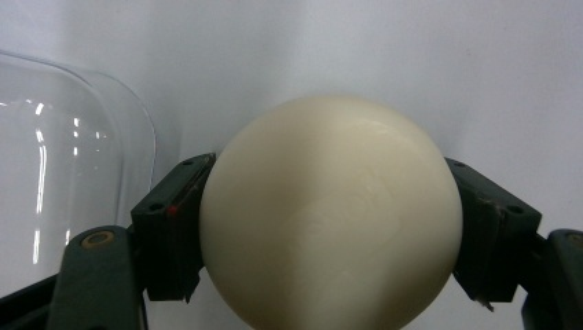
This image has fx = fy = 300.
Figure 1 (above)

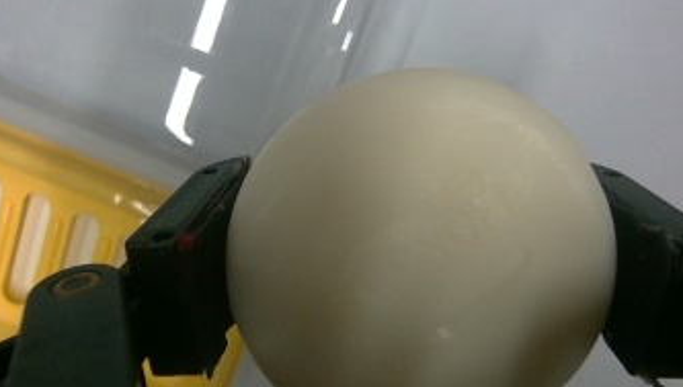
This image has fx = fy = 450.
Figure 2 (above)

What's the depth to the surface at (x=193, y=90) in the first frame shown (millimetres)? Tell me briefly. The depth is 100 millimetres.
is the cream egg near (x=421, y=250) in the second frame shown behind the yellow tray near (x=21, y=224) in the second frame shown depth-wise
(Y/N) N
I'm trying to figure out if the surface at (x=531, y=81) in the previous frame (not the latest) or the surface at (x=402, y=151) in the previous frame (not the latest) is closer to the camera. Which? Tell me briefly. The surface at (x=402, y=151) in the previous frame (not the latest) is closest.
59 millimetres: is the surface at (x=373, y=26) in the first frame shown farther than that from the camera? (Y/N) Y
